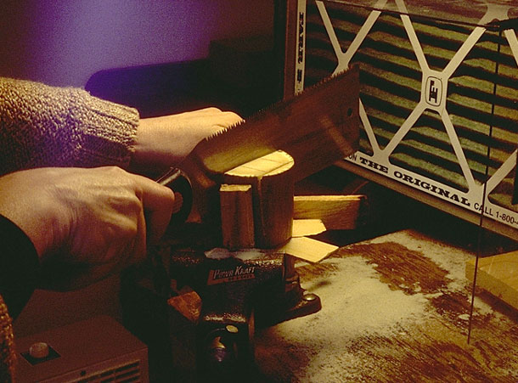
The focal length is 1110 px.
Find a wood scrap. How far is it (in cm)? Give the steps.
Pixel: (331, 210)
Opposite edges: (293, 206), (364, 212)
Span in the image = sqrt((364 - 293)**2 + (212 - 206)**2) = 71 px
Physical span ~ 10.3 cm
Depth = focal length * physical span / span in the image = 1110 * 10.3 / 71 = 161.0 cm
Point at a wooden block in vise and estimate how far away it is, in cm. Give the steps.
Pixel: (268, 195)
Opposite edges: (262, 156), (276, 245)
Span in the image = sqrt((276 - 262)**2 + (245 - 156)**2) = 90 px
Physical span ~ 12.2 cm
Depth = focal length * physical span / span in the image = 1110 * 12.2 / 90 = 150.5 cm
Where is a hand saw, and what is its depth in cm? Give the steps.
Pixel: (267, 132)
Opposite edges: (176, 192), (357, 98)
Span in the image = sqrt((357 - 176)**2 + (192 - 98)**2) = 204 px
Physical span ~ 28.3 cm
Depth = focal length * physical span / span in the image = 1110 * 28.3 / 204 = 154.0 cm
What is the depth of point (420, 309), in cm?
165.3
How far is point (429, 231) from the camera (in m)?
1.93
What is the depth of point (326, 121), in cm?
156.6
